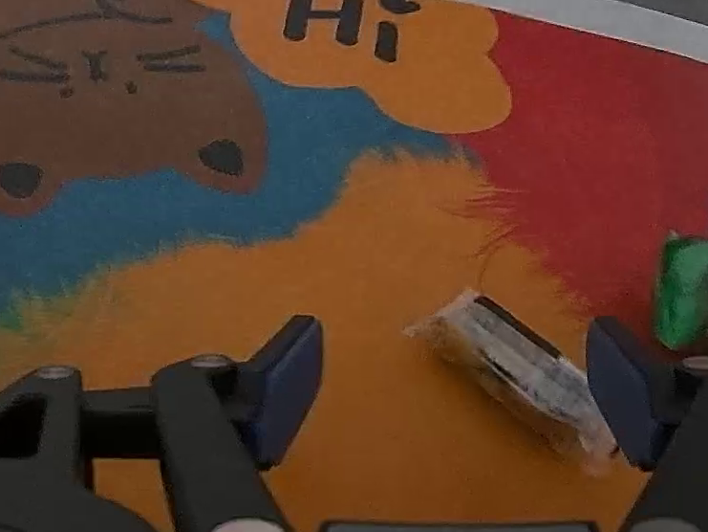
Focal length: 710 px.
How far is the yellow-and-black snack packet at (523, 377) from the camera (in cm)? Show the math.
Actual size ≈ 2.2 cm
Endpoints: (502, 404), (551, 345)
Size in pixels = √((551 - 502)² + (404 - 345)²) = 77 px
Distance = focal length · actual size / size in pixels = 710 · 2.2 / 77 = 20.3 cm
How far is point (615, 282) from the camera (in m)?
0.242
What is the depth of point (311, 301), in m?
0.210
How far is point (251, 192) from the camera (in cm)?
23.1
